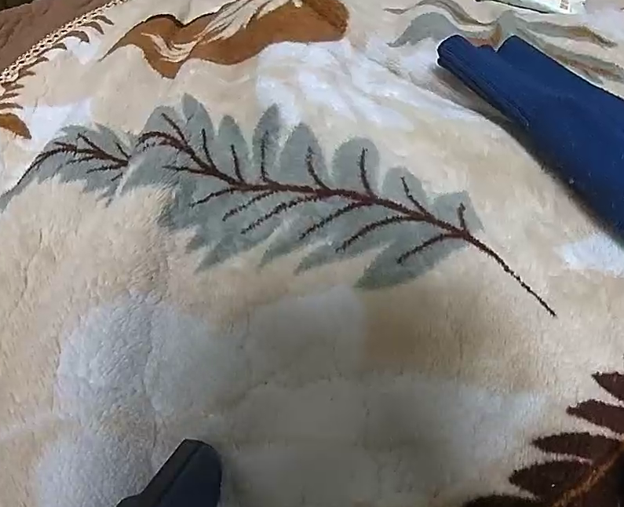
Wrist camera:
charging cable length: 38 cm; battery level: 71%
[request] Work out how far the spot at (365, 228) is from the leaf-print fleece blanket at (270, 331). Use cm. Tell me briefly.
[reply] Straight line: 5.0 cm.
[request] What is the depth value of the leaf-print fleece blanket at (270, 331), in cm? Tell me briefly.
[reply] The depth is 14.1 cm.
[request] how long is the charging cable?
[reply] The charging cable is 38 cm long.
[request] Camera distance of the spot at (365, 228), in cm? Tell me briefly.
[reply] Estimated at 16.6 cm.
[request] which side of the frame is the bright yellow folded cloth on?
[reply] It's dark blue, not yellow, on the right
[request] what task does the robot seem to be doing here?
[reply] Unclear, possibly handling the dark blue cloth
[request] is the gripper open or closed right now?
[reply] Can't tell, only one dark tip is visible
